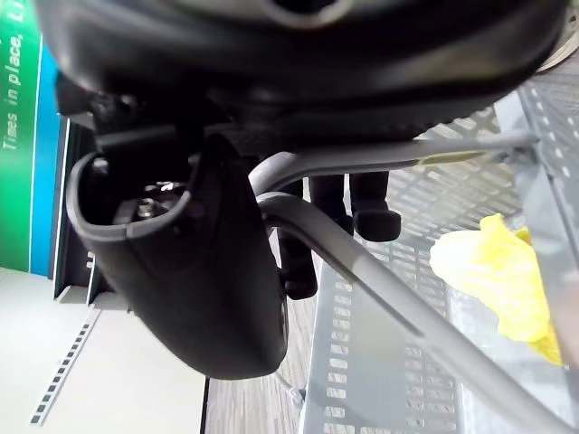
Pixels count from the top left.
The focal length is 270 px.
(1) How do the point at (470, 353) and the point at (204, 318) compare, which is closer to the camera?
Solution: The point at (204, 318).
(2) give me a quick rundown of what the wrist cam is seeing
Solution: A black gripper is at the handles of a grey perforated plastic basket, which has a crumpled yellow item in it. Behind it are a white panel, a dark shelf-like edge and part of a printed sign. There's a greyish wood-look floor below.
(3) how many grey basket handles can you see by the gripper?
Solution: There are two grey handles.
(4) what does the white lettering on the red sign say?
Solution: The sign with the white lettering is green, not red, and the readable part says "Times in place, Li".
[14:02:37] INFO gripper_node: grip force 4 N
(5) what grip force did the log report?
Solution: 4 N
